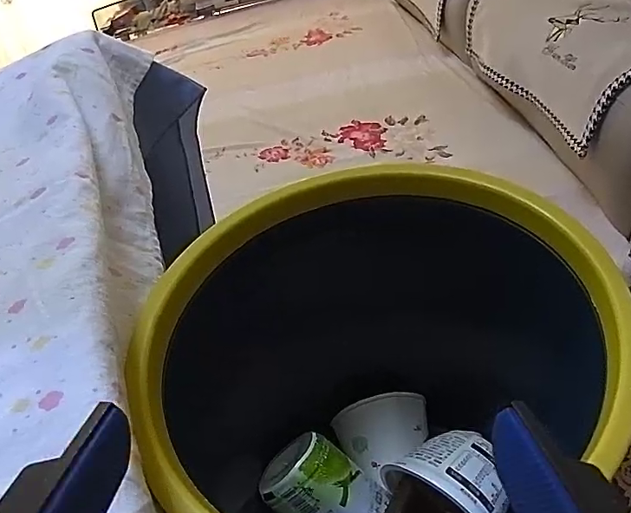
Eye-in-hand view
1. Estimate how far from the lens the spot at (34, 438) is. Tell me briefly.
About 6.3 inches from the camera.
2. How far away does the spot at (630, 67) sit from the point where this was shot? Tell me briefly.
29.7 inches, roughly.
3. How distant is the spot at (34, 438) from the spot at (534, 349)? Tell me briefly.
Close to 10.1 inches.
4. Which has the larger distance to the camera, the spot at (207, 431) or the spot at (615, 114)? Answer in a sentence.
The more distant is the spot at (615, 114).
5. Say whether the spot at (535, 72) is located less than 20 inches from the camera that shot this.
nope
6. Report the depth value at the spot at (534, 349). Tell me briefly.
Maybe 11.2 inches.
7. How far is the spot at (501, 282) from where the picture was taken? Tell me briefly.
Maybe 11.6 inches.
